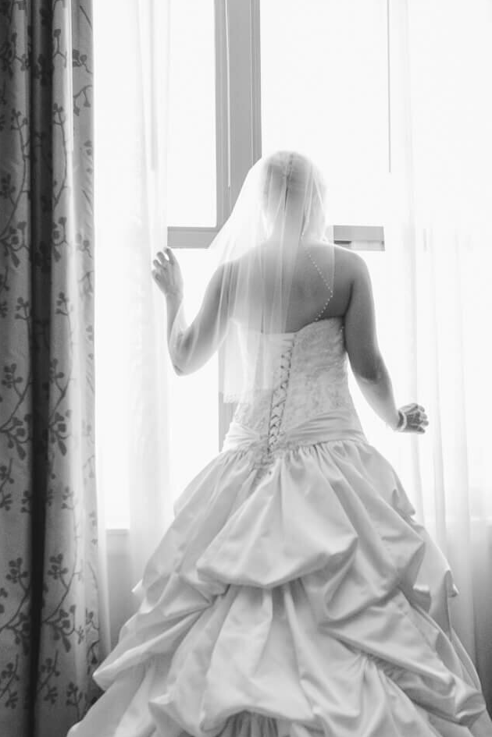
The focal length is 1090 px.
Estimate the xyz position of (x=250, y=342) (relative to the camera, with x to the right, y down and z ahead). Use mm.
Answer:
(10, -56, 2407)

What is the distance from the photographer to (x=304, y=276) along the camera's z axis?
2396mm

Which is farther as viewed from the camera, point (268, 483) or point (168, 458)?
point (168, 458)

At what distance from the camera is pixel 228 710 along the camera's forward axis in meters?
1.94

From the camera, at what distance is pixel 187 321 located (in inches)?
106

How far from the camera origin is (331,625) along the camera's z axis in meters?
2.09

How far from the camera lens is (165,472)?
9.88 ft

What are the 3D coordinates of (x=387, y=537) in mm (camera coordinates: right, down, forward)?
(292, 350, 2234)

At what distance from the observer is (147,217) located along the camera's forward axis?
10.0 feet

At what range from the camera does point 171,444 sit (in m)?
3.17

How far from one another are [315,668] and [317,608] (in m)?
0.13

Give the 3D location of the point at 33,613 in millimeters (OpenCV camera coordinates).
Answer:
(-548, 635, 2815)

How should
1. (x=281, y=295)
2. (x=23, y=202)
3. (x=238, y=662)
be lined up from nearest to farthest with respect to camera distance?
(x=238, y=662)
(x=281, y=295)
(x=23, y=202)

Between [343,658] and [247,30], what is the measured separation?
2.11m

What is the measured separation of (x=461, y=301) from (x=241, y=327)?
1.02 meters

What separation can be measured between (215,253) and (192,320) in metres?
0.17

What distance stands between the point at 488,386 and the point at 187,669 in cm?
155

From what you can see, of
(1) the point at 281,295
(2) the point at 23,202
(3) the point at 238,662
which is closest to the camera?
(3) the point at 238,662

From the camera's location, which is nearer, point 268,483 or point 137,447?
point 268,483

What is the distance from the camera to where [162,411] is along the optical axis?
302 cm

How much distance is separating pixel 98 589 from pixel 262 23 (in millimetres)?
1820

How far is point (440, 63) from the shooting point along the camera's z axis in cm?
325
